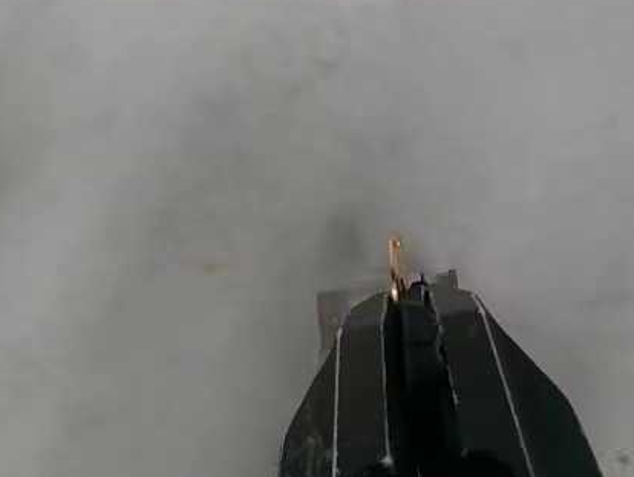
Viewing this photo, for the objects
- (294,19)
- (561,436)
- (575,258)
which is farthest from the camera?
(294,19)

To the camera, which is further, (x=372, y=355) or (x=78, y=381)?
(x=78, y=381)

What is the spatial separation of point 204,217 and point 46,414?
0.170 feet

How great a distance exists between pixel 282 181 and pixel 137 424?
0.195 ft

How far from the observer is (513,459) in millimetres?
59

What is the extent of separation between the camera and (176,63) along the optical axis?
0.160m

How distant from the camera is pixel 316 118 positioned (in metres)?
0.145

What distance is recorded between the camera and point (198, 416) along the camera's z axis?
11.5 cm

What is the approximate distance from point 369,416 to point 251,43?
0.388 ft

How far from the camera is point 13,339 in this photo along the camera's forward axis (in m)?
0.130

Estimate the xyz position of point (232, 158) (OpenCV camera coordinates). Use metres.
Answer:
(-0.020, -0.018, 0.143)

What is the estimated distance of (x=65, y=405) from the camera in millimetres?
121

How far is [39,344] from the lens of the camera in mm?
129

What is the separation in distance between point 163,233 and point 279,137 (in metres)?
0.035

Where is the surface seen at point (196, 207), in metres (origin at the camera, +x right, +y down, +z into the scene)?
(-0.027, -0.007, 0.138)

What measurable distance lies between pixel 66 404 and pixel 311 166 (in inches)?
2.82

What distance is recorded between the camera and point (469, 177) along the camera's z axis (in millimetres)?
131

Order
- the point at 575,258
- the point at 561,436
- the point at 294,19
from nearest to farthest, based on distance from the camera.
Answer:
the point at 561,436 < the point at 575,258 < the point at 294,19

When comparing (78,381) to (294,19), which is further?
(294,19)

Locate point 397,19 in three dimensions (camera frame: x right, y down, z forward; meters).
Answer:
(0.020, -0.055, 0.155)

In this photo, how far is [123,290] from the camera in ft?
0.431

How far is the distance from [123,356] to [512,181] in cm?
8.9

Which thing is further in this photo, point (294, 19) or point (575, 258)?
point (294, 19)
